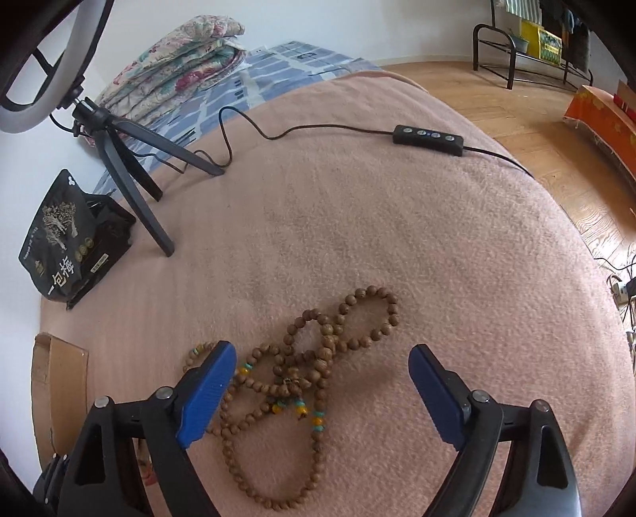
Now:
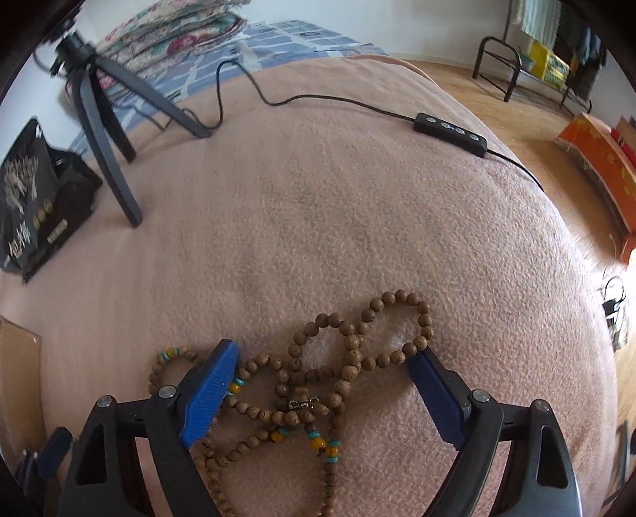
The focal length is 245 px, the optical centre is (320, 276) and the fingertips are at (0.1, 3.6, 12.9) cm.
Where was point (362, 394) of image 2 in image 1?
[342, 373]
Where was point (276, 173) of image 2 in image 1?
[276, 202]
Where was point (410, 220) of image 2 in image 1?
[383, 227]
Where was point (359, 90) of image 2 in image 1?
[345, 112]
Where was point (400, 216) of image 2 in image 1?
[374, 225]
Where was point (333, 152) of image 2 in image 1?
[321, 177]
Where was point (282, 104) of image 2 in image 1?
[280, 137]
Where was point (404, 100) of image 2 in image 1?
[387, 114]
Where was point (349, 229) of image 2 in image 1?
[332, 242]
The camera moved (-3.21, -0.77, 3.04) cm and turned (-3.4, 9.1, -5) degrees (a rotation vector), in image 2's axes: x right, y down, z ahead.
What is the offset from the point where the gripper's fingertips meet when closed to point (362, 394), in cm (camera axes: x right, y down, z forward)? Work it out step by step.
Match in image 1: (342, 373)
Lens distortion: small
Without the rotation = (342, 373) rotated by (3.4, -9.1, 5) degrees = (295, 356)
Shift in x = 295 - 362 = -67 px
Pixels from centre = 295 - 320 = -25 px
Depth = (focal length × move right - pixels from centre × move ahead) / shift = (245 × (-3.21) - (-25) × 3.04) / (-67) = (-786.45 - (-76)) / (-67) = -710.45 / (-67) = 10.6 cm
Right of the camera ≈ 2.0 cm
Down from the camera ≈ 5.6 cm
From the fingertips = (right, down, depth) - fingertips = (2.0, 5.6, 10.6) - (0.1, 3.6, 12.9) = (1.9, 2.0, -2.3) cm
Would closing now pinch that exact spot? maybe
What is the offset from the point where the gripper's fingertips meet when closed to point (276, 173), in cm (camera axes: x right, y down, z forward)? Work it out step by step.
Match in image 1: (276, 202)
Lens distortion: small
Without the rotation = (276, 202) rotated by (3.4, -9.1, 5) degrees = (241, 177)
Shift in x = 241 - 276 = -35 px
Pixels from centre = 241 - 320 = -79 px
Depth = (focal length × move right - pixels from centre × move ahead) / shift = (245 × (-3.21) - (-79) × 3.04) / (-35) = (-786.45 - (-240.16)) / (-35) = -546.29 / (-35) = 15.6 cm
Right of the camera ≈ -3.0 cm
Down from the camera ≈ -7.0 cm
From the fingertips = (right, down, depth) - fingertips = (-3.0, -7.0, 15.6) - (0.1, 3.6, 12.9) = (-3.1, -10.6, 2.7) cm
Would closing now pinch that exact spot? no
